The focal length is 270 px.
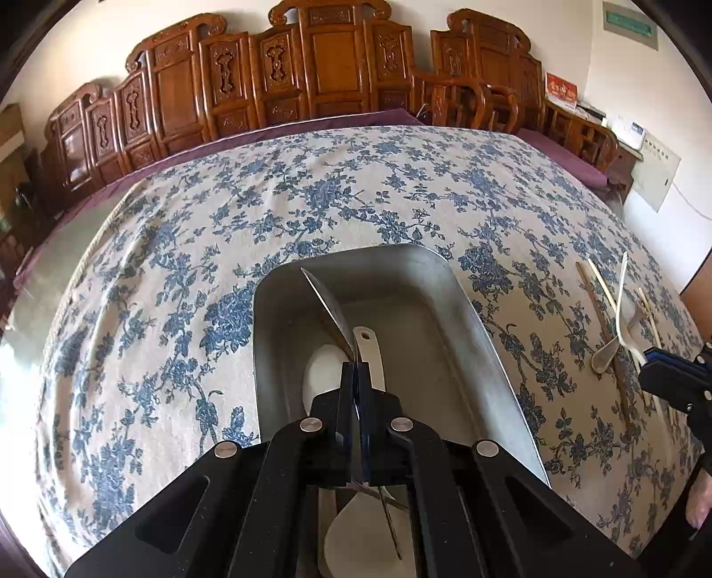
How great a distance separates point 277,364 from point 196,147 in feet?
3.943

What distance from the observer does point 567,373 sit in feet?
0.554

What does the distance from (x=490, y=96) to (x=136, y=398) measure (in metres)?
0.931

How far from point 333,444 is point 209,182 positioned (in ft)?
1.497

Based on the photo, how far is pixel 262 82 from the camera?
32.12 inches

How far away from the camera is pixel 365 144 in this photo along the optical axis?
43.5 cm

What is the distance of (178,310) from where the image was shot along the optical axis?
0.712ft

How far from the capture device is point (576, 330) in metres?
0.192

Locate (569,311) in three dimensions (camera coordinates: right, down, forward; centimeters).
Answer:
(20.7, 0.8, 20.6)

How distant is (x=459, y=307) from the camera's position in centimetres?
15.9

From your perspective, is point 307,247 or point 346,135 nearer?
point 307,247

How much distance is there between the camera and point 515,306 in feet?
0.694

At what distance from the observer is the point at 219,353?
0.625ft

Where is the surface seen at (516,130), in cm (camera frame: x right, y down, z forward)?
(49.7, -53.1, 61.4)

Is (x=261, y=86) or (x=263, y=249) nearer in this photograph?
(x=263, y=249)

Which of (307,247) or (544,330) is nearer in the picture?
(544,330)

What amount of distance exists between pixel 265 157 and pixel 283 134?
1.816ft

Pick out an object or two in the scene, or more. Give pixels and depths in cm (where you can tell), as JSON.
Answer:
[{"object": "metal utensil", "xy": [327, 307]}, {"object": "white spoon", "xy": [608, 354]}, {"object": "blue floral cloth", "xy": [267, 200], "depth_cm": 31.9}, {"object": "steel tray", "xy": [442, 307], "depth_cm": 18.5}]
